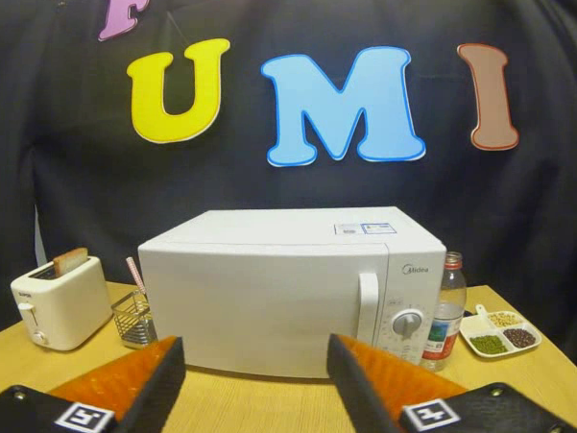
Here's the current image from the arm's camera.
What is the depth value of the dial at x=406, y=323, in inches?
13.4
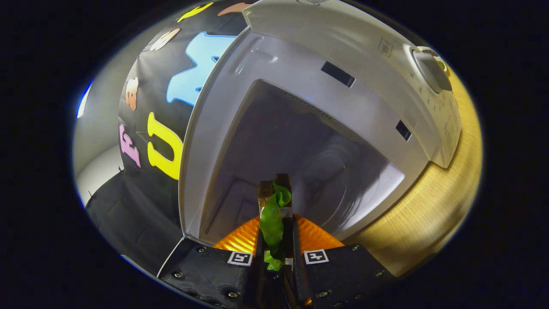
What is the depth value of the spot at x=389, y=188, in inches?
4.1
